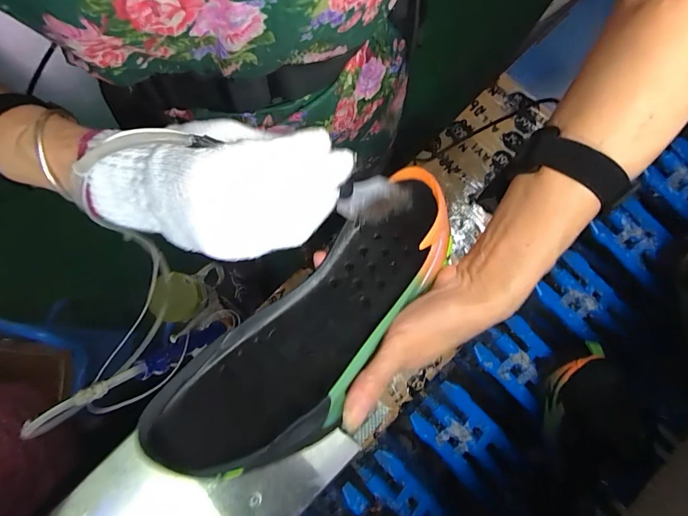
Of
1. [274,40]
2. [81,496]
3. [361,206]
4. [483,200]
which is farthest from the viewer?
[81,496]

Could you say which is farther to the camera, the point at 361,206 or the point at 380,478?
the point at 380,478

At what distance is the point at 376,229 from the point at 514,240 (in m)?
0.105

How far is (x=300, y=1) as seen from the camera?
18.6 centimetres

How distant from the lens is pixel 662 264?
580mm

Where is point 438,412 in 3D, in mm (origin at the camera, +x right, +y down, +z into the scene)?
(136, 225, 545)

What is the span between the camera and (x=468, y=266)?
0.860 ft

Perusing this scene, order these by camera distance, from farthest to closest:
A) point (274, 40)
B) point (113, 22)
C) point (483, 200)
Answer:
point (483, 200), point (274, 40), point (113, 22)

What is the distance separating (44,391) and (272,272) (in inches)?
25.92

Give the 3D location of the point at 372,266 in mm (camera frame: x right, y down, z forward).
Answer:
(22, 7, 285)

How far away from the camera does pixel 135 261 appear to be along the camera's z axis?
3.332 ft

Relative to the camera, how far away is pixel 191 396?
254 millimetres

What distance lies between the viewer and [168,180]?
201 millimetres

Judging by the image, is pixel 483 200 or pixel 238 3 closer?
pixel 238 3

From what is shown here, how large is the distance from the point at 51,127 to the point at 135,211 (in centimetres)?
8.1

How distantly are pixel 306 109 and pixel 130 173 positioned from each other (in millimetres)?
154

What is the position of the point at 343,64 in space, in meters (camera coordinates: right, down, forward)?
(-0.001, -0.163, 0.317)

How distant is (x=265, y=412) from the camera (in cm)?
24.1

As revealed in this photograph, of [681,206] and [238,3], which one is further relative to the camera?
[681,206]

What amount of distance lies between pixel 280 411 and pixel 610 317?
21.75 inches

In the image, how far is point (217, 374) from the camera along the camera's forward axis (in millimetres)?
266

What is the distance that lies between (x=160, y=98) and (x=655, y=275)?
709mm

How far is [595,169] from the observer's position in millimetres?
237
